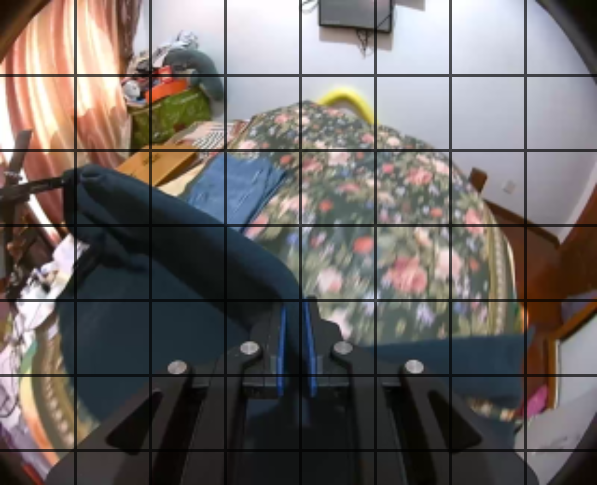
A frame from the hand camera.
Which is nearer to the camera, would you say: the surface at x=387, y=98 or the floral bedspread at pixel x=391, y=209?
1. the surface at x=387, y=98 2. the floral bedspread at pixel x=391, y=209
2
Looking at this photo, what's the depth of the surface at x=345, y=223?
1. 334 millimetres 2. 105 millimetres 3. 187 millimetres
1
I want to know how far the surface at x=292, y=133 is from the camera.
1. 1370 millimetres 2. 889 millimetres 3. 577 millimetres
3
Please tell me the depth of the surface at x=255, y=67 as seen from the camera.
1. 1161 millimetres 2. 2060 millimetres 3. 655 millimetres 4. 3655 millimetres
1
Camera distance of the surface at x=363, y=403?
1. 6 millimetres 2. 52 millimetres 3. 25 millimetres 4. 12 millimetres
2
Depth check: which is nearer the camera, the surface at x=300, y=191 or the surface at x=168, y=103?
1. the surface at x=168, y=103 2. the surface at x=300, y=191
2
